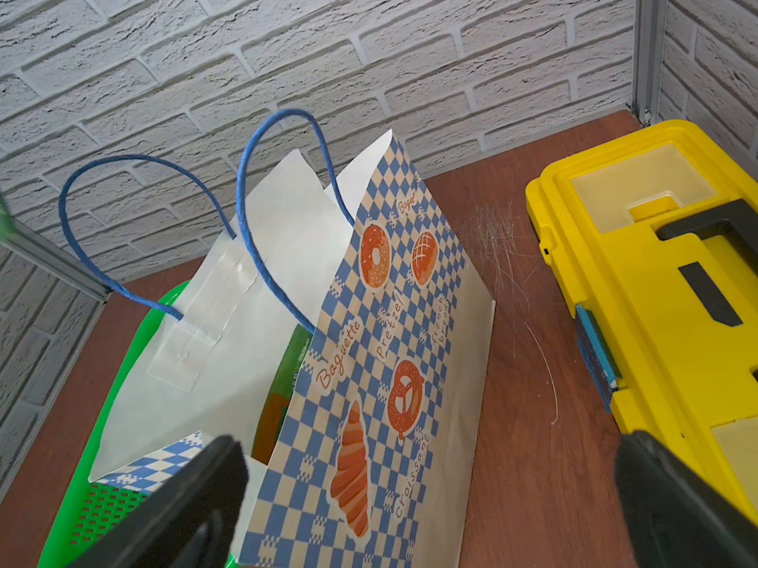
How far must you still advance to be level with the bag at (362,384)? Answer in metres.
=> 0.133 metres
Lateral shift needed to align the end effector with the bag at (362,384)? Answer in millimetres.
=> Left: 52 millimetres
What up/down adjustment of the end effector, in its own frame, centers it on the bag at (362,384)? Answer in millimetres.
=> Down: 115 millimetres
